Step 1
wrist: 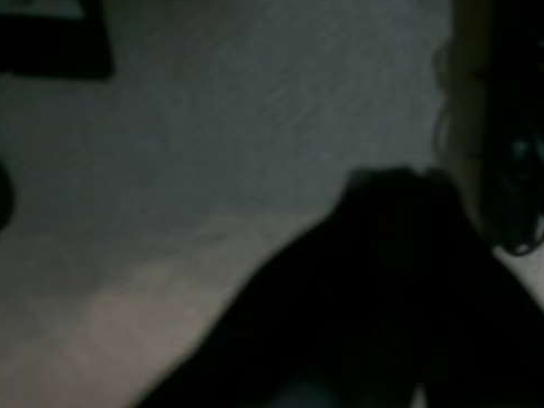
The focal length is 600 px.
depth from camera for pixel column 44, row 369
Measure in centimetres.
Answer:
93.3 cm.
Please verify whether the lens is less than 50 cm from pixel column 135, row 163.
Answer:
Nope.
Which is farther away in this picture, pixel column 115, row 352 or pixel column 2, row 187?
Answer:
Pixel column 115, row 352.
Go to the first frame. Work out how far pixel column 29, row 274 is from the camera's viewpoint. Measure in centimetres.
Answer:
83.4 cm.
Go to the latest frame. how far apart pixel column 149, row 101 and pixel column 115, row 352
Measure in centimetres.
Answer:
39.4 cm.
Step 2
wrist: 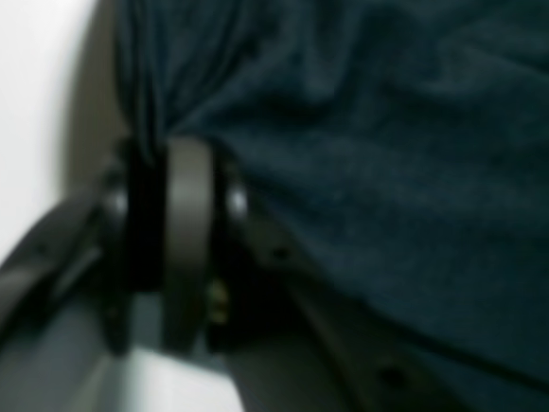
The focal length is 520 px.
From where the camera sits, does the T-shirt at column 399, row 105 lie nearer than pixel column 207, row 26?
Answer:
Nope.
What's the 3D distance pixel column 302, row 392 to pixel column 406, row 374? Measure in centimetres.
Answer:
1.4 cm.
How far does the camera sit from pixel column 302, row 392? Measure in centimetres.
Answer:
7.3 cm.
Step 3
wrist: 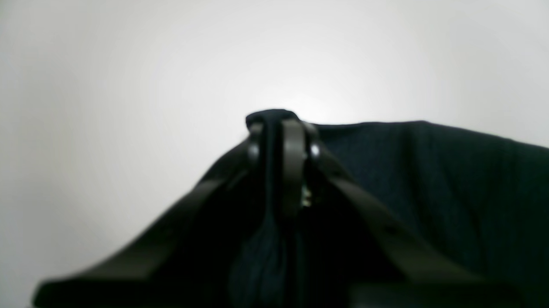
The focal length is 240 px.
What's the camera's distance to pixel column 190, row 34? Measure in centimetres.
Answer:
14.4 cm.
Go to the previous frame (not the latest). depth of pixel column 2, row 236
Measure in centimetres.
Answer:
11.5 cm.
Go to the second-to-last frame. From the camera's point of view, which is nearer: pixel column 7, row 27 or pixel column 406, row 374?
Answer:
Pixel column 406, row 374.
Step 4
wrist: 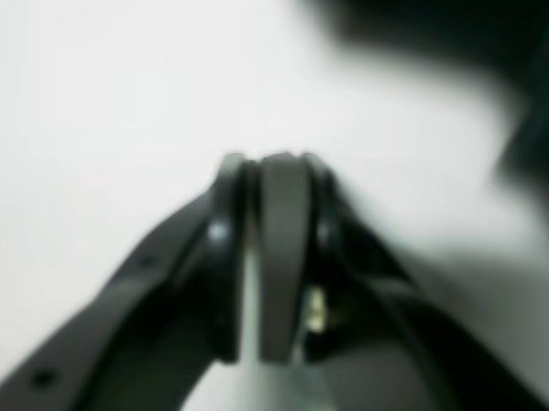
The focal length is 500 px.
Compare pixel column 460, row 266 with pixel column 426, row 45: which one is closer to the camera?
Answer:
Pixel column 426, row 45.
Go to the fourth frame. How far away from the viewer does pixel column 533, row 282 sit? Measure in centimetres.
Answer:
13.6 cm.
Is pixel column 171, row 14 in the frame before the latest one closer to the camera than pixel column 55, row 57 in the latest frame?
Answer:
Nope.
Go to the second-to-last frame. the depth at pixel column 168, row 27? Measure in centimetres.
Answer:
14.4 cm.
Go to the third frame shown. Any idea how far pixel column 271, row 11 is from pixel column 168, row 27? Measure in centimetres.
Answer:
6.3 cm.
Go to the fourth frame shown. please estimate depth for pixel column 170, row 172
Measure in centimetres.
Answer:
13.3 cm.
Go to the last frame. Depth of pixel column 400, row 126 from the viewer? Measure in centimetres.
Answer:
12.2 cm.
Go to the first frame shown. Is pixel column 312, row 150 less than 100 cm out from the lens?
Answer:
Yep.
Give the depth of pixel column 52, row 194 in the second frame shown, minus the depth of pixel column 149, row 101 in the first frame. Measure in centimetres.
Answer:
-55.0 cm.
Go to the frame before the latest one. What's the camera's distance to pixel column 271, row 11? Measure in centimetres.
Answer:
14.6 cm.
